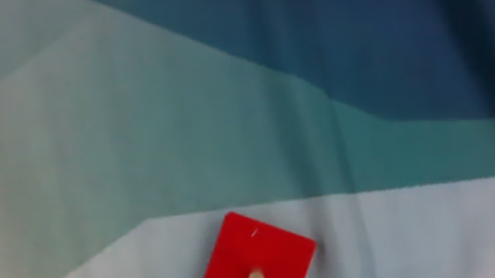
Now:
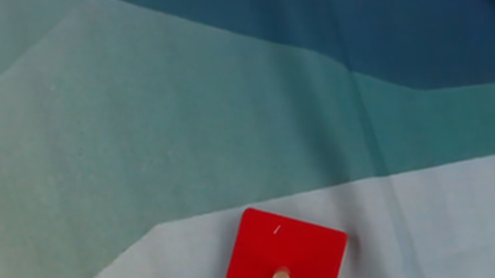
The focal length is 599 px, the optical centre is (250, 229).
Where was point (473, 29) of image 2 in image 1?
[439, 72]
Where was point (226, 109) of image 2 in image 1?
[218, 122]
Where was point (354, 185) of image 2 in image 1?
[324, 199]
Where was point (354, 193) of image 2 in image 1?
[324, 206]
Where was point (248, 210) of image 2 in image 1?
[229, 214]
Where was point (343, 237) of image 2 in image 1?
[312, 244]
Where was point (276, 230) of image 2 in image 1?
[253, 233]
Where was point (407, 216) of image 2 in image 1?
[369, 230]
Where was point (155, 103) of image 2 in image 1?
[153, 110]
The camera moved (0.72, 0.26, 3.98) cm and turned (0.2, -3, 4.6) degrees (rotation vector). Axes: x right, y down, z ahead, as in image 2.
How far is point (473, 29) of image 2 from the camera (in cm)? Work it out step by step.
Same point in image 1: (439, 72)
Lens distortion: small
Without the rotation = (439, 72) rotated by (-0.2, 3, -4.6) degrees = (460, 55)
Shift in y = 55 - 29 = 26 px
Pixels from centre = 55 - 229 = -174 px
Depth = (focal length * move down - pixels from centre * move ahead) / shift = (599 * 0.26 - (-174) * 3.98) / 26 = (155.74 - (-692.52)) / 26 = 848.26 / 26 = 32.6 cm
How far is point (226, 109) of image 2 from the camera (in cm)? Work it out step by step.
Same point in image 1: (218, 122)
Lens distortion: small
Without the rotation = (218, 122) rotated by (-0.2, 3, -4.6) degrees = (241, 126)
Shift in y = 126 - 109 = 17 px
Pixels from centre = 126 - 229 = -103 px
Depth = (focal length * move down - pixels from centre * move ahead) / shift = (599 * 0.26 - (-103) * 3.98) / 17 = (155.74 - (-409.94)) / 17 = 565.68 / 17 = 33.3 cm
